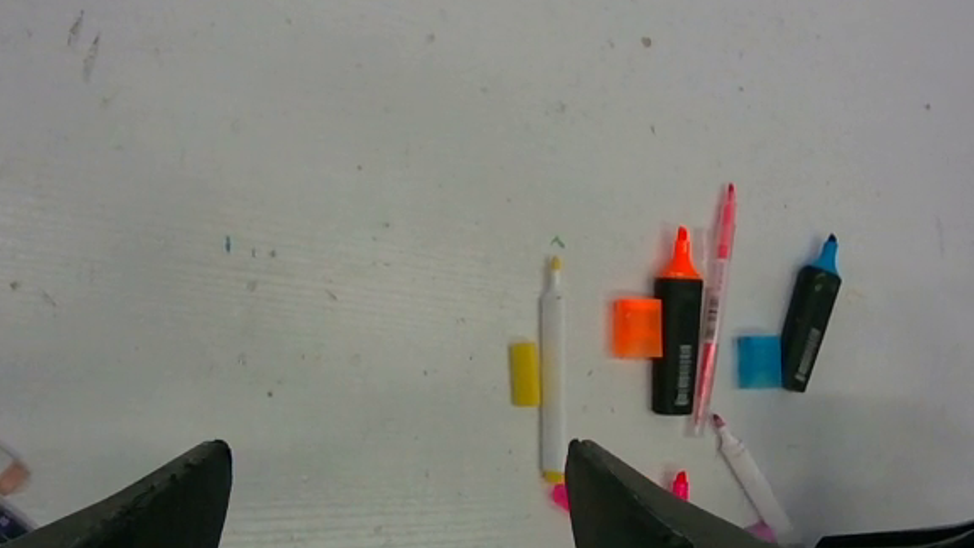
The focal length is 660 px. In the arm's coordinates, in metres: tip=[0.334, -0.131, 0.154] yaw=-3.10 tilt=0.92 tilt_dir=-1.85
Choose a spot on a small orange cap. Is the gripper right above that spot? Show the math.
Small orange cap: pixel (638, 315)
Spot straight below the gripper: (293, 406)
Offset right in the picture ≈ 0.174 m
Offset up in the picture ≈ 0.042 m
Picture right, in the arm's axes = (cos(yaw), sin(yaw)) = (cos(-3.10), sin(-3.10)) = (-0.999, -0.042)
Picture up, in the arm's axes = (-sin(yaw), cos(yaw)) = (0.042, -0.999)
Move = offset right * picture right + offset up * picture up = 0.174 * (-0.999, -0.042) + 0.042 * (0.042, -0.999) = (-0.172, -0.049) m
New position = tip + move = (0.334, -0.131) + (-0.172, -0.049) = (0.162, -0.180) m
Distance to move = sqrt((-0.172)^2 + (-0.049)^2) = 0.179 m
Lined up (within 0.02 m)? 0.179 >= 0.02, so no
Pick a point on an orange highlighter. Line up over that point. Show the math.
Orange highlighter: pixel (678, 284)
Spot straight below the gripper: (293, 406)
Offset right in the picture ≈ 0.198 m
Offset up in the picture ≈ 0.058 m
Picture right, in the arm's axes = (cos(yaw), sin(yaw)) = (cos(-3.10), sin(-3.10)) = (-0.999, -0.042)
Picture up, in the arm's axes = (-sin(yaw), cos(yaw)) = (0.042, -0.999)
Move = offset right * picture right + offset up * picture up = 0.198 * (-0.999, -0.042) + 0.058 * (0.042, -0.999) = (-0.195, -0.066) m
New position = tip + move = (0.334, -0.131) + (-0.195, -0.066) = (0.139, -0.197) m
Distance to move = sqrt((-0.195)^2 + (-0.066)^2) = 0.206 m
Lined up before the move (within 0.02 m)? 0.206 >= 0.02, so no
